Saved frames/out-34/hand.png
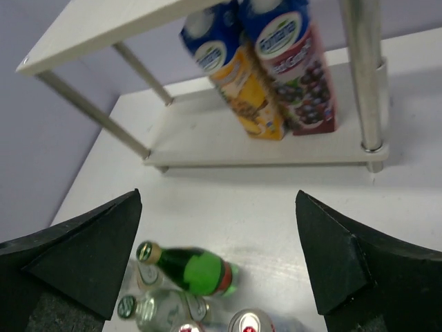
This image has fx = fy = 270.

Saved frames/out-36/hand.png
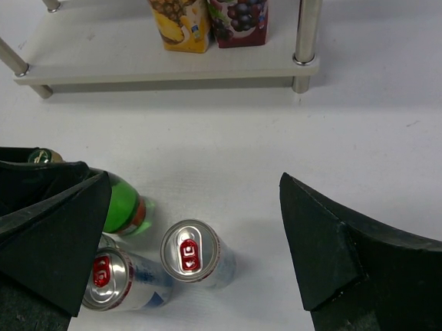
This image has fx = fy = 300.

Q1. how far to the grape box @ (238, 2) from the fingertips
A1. 29.7cm

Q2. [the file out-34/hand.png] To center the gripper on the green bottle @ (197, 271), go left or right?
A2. Left

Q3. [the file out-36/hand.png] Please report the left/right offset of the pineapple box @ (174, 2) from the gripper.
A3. 3.4cm to the left

